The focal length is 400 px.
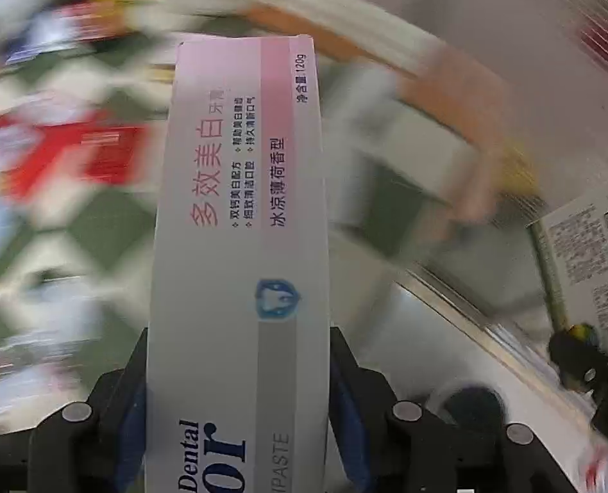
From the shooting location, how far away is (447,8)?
468 millimetres

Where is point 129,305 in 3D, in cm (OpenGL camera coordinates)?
(-13.3, -4.7, -27.9)

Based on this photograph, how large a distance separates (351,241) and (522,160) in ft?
1.50

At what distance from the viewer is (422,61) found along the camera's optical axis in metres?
0.39

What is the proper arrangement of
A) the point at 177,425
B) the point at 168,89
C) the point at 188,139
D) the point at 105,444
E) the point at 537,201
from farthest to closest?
the point at 537,201 → the point at 168,89 → the point at 188,139 → the point at 177,425 → the point at 105,444

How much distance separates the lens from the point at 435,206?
0.34m

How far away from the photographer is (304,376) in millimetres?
95

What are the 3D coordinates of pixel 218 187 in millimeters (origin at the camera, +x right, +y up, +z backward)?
(-24, 16, -107)

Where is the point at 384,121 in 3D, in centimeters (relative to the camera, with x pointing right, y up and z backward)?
(8.0, 11.8, -35.9)

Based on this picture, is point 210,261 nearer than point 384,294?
Yes

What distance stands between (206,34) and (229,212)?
37.2 centimetres

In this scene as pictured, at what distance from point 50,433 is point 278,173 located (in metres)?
0.09

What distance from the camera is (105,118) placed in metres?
0.34

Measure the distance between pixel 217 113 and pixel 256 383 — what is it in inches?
3.14

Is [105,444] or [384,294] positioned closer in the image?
[105,444]

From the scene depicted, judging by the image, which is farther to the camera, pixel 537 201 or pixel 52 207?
pixel 537 201

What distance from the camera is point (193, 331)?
9.6cm

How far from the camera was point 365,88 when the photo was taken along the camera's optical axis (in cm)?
36.8

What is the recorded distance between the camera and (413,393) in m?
1.02

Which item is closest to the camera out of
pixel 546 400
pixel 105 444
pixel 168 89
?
pixel 105 444

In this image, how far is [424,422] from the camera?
0.08 m

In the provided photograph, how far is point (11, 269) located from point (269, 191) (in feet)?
1.01

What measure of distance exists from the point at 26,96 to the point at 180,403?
430mm
